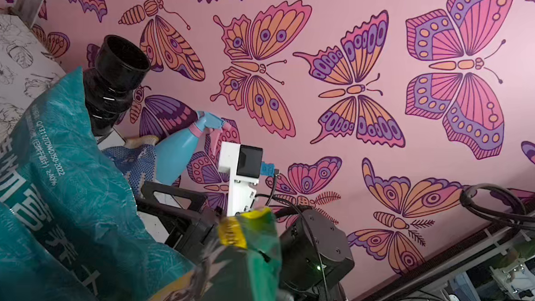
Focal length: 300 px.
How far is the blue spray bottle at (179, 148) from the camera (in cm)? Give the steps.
Physical span ≈ 16.6 cm
Opposite edges: (156, 172), (213, 114)
Span in the image = √((213 - 156)² + (172 - 114)²) = 81 px
Depth = focal length · physical span / span in the image = 300 · 16.6 / 81 = 61.5 cm
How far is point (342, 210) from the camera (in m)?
0.63
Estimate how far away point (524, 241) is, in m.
0.49
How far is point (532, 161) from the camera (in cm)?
50.4
